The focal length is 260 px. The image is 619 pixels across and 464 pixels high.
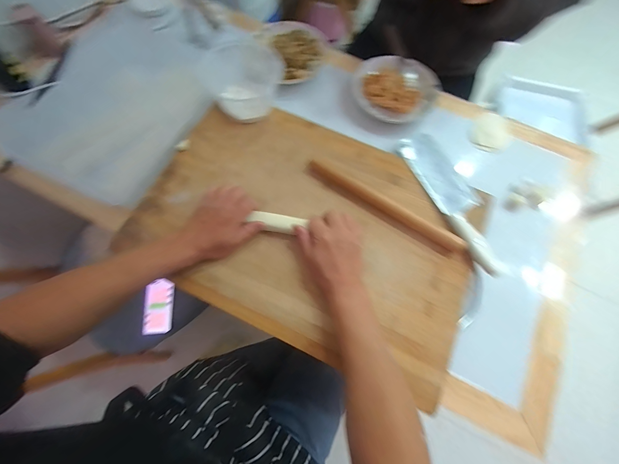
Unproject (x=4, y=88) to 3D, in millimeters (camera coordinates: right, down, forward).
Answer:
(-523, -246, 450)

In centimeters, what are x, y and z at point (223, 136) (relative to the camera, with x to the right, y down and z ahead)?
(-16.3, -18.1, 49.8)

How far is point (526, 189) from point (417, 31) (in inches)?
18.26

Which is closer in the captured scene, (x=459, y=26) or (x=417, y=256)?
(x=417, y=256)

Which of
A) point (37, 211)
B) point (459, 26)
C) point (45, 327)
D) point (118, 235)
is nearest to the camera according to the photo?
point (45, 327)

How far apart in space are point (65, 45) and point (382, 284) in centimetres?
83.1

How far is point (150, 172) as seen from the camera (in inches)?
20.60

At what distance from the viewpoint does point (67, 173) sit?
18.87 inches

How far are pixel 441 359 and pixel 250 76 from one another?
65.0 centimetres

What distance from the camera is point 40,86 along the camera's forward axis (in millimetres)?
486

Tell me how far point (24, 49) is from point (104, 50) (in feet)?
0.77

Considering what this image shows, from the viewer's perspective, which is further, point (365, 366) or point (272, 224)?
point (272, 224)

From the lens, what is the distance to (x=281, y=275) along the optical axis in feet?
1.40

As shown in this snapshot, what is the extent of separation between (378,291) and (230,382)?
1.090 ft

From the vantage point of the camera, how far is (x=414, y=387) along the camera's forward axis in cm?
37.2

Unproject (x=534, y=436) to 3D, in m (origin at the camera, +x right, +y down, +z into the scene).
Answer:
(0.326, 0.297, 0.380)

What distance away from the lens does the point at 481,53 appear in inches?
28.45

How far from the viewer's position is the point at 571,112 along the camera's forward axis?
922 mm

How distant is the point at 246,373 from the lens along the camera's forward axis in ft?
1.72

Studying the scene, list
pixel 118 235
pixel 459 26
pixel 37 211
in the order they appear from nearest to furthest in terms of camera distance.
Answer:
pixel 118 235, pixel 459 26, pixel 37 211

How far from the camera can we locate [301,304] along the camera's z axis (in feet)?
1.36

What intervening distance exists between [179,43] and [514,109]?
3.635 ft

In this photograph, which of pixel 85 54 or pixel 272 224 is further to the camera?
pixel 85 54
